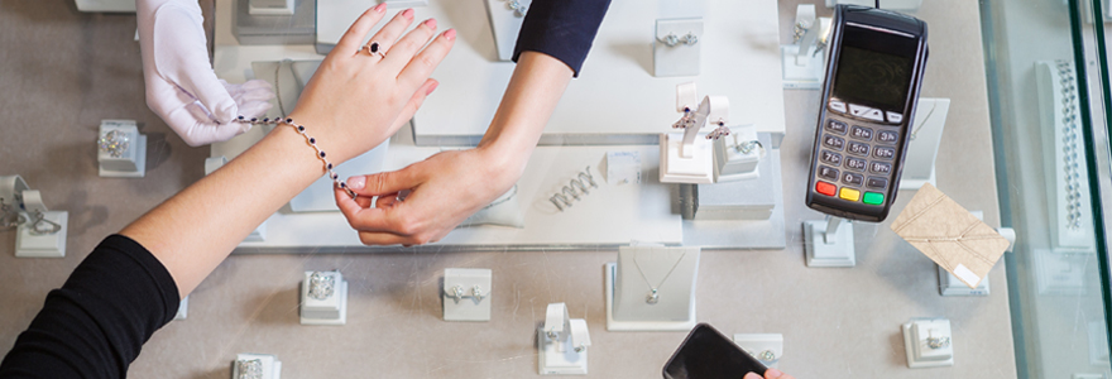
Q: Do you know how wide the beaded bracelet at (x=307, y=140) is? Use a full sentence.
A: From the image, the width of the beaded bracelet at (x=307, y=140) is estimated at 0.005 metres.
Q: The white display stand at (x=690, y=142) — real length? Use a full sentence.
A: The span of the white display stand at (x=690, y=142) along its longest direction is 0.093 metres.
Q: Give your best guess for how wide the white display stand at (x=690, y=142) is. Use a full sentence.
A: Edge to edge, the white display stand at (x=690, y=142) spans 0.050 metres.
